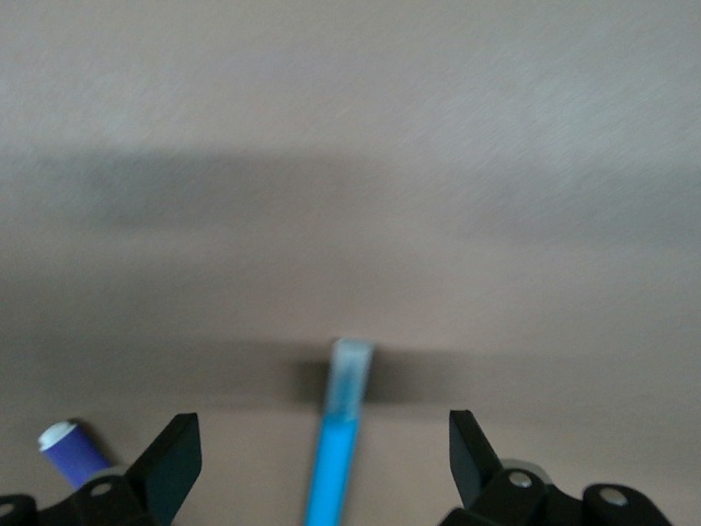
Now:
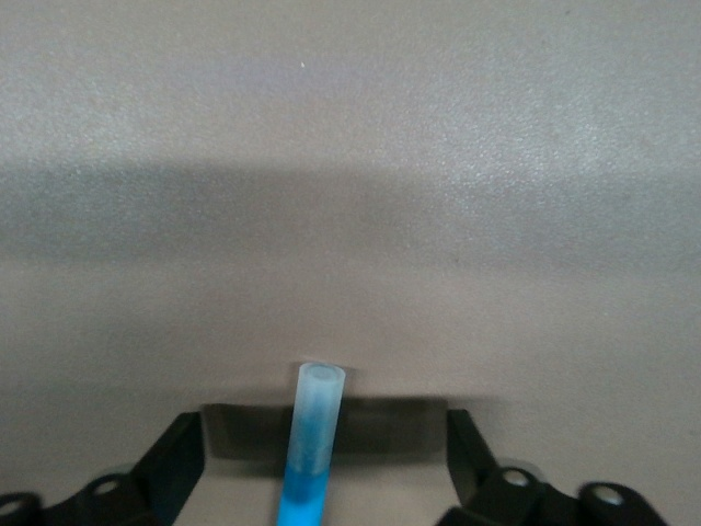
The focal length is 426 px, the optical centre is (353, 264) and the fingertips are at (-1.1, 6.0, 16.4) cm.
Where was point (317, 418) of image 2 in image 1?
[351, 379]
